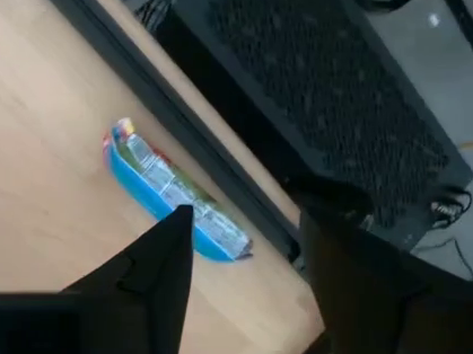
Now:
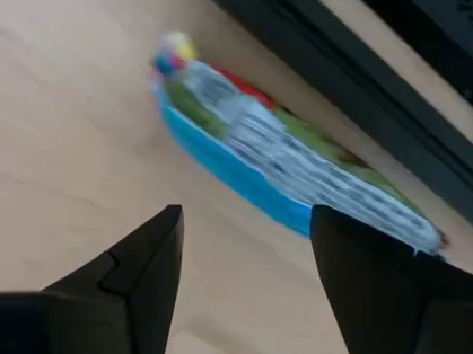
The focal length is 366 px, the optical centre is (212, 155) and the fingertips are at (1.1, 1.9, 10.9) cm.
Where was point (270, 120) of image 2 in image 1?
[167, 170]
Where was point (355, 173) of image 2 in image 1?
[209, 204]
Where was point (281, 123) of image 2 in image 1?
[173, 173]
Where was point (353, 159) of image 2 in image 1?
[208, 197]
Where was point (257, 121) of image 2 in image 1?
[161, 170]
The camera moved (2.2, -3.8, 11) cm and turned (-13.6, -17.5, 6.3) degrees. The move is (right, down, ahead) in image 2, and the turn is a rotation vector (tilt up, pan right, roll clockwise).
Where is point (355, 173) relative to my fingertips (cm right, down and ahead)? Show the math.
Same point in image 1: (209, 204)
Lens distortion: small
With the camera's turn undone = (209, 204) rotated by (13.6, 17.5, -6.3) degrees = (325, 110)
Parallax in y = 110 − 173 = -63 px
Pixels from centre = 110 − 155 = -45 px
Depth = (focal length × move down − pixels from centre × move ahead) ÷ parallax = (366 × (-3.8) − (-45) × 11) ÷ (-63) = (-1390.8 − (-495)) ÷ (-63) = -895.8 ÷ (-63) = 14.2 cm
Right of the camera = (x − centre x) × depth ÷ focal length = (355 − 212) × 14.2 ÷ 366 = 5.5 cm
Down from the camera = (y − centre y) × depth ÷ focal length = (173 − 155) × 14.2 ÷ 366 = 0.7 cm
From the fingertips = (right, down, depth) − fingertips = (5.5, 0.7, 14.2) − (1.1, 1.9, 10.9) = (4.4, -1.2, 3.3) cm
Between the fingers? no
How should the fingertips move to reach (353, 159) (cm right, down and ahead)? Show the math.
Same point in image 1: (208, 197)
Lens distortion: small
With the camera's turn undone = (208, 197) rotated by (13.6, 17.5, -6.3) degrees = (323, 103)
Parallax in y = 103 − 159 = -56 px
Pixels from centre = 103 − 155 = -52 px
Depth = (focal length × move down − pixels from centre × move ahead) ÷ parallax = (366 × (-3.8) − (-52) × 11) ÷ (-56) = (-1390.8 − (-572)) ÷ (-56) = -818.8 ÷ (-56) = 14.6 cm
Right of the camera = (x − centre x) × depth ÷ focal length = (353 − 212) × 14.6 ÷ 366 = 5.6 cm
Down from the camera = (y − centre y) × depth ÷ focal length = (159 − 155) × 14.6 ÷ 366 = 0.2 cm
From the fingertips = (right, down, depth) − fingertips = (5.6, 0.2, 14.6) − (1.1, 1.9, 10.9) = (4.5, -1.7, 3.7) cm
Between the fingers? no
